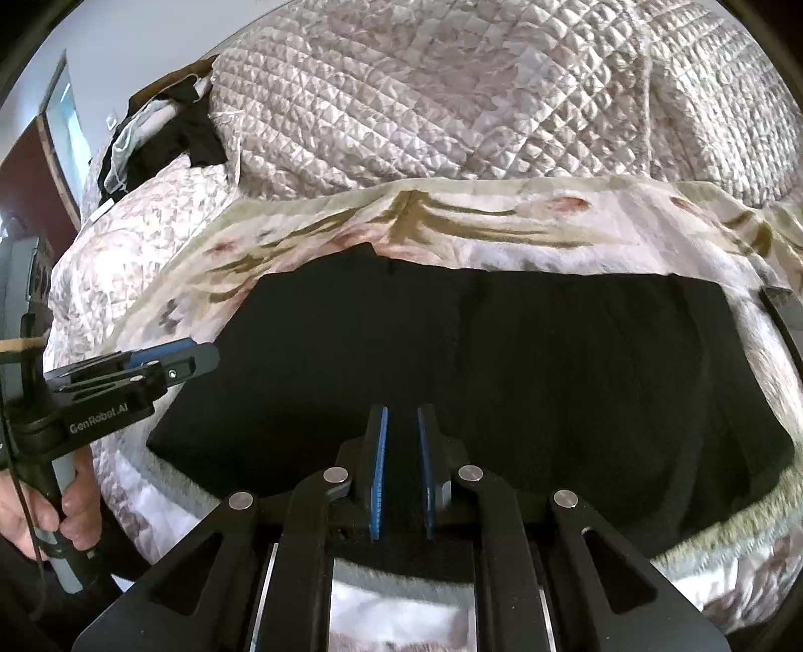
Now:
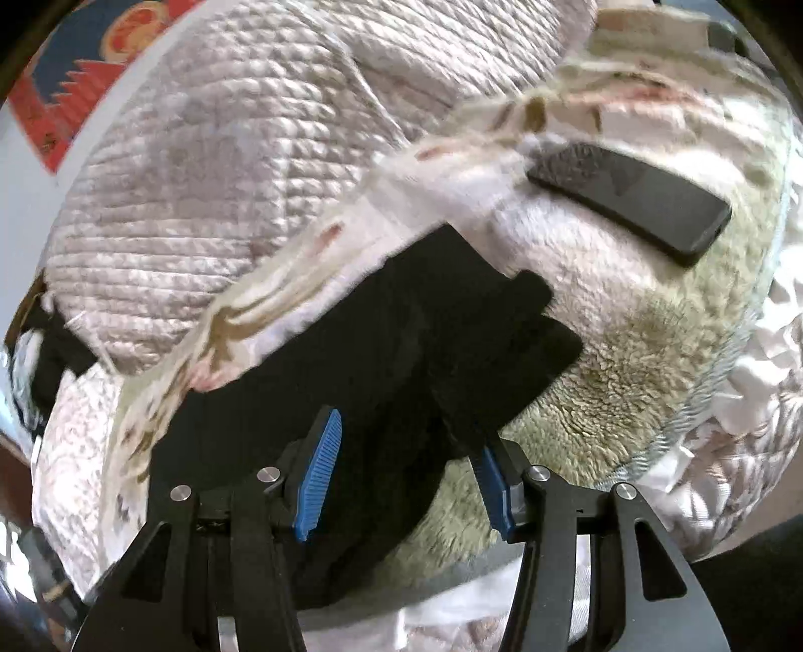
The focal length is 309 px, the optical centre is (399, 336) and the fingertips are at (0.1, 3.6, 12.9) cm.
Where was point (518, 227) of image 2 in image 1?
[755, 328]
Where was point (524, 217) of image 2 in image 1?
[758, 324]
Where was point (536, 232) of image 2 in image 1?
[765, 342]
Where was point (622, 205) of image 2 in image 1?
out of view
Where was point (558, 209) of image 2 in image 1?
[775, 335]
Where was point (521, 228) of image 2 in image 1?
[756, 331]
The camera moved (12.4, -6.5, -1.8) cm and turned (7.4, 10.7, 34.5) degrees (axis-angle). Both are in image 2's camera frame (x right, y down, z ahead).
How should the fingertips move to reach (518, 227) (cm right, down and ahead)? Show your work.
In image 1: (755, 328)
Lens distortion: too large to triangulate
Estimated depth ≈ 18.8 cm
Right of the camera ≈ 8.0 cm
Down from the camera ≈ -7.3 cm
Offset = (right, down, depth) − fingertips = (8.0, -7.3, 18.8) − (0.1, 3.6, 12.9) = (7.9, -10.9, 5.9) cm
Would the fingertips close on that exact spot? no
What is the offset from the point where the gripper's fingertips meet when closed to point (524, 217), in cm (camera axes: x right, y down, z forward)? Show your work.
In image 1: (758, 324)
Lens distortion: too large to triangulate
Estimated depth ≈ 19.1 cm
Right of the camera ≈ 8.7 cm
Down from the camera ≈ -8.2 cm
Offset = (right, down, depth) − fingertips = (8.7, -8.2, 19.1) − (0.1, 3.6, 12.9) = (8.6, -11.8, 6.2) cm
Would the fingertips close on that exact spot? no
